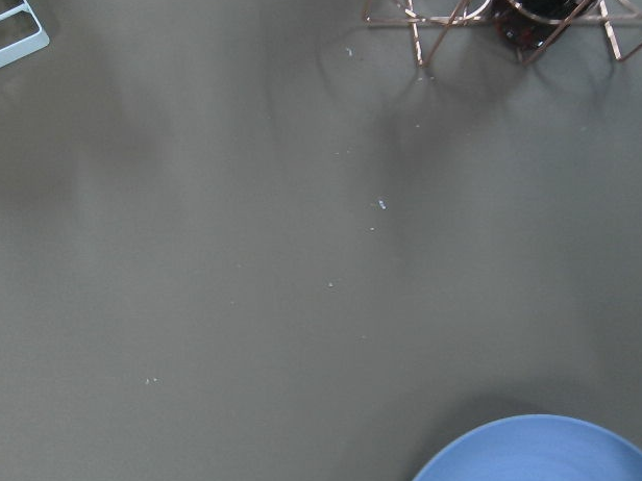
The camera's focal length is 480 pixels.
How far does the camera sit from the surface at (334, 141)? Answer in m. 0.370 metres
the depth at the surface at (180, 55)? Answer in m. 0.372 metres
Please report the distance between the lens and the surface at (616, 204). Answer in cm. 38.4 centimetres
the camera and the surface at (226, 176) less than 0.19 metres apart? No
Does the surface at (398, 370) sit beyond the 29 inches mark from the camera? No
